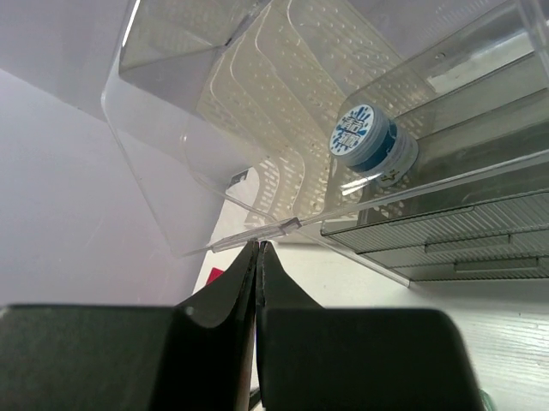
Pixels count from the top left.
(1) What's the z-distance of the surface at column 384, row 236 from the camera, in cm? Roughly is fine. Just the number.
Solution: 31
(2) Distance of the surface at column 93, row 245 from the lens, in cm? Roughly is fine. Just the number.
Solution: 94
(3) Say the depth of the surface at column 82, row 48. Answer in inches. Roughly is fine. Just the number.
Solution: 32
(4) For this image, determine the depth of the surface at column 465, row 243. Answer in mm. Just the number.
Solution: 283
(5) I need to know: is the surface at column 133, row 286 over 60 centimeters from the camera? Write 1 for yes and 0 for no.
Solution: 1
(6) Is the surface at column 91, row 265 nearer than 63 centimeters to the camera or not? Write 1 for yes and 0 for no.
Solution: 0
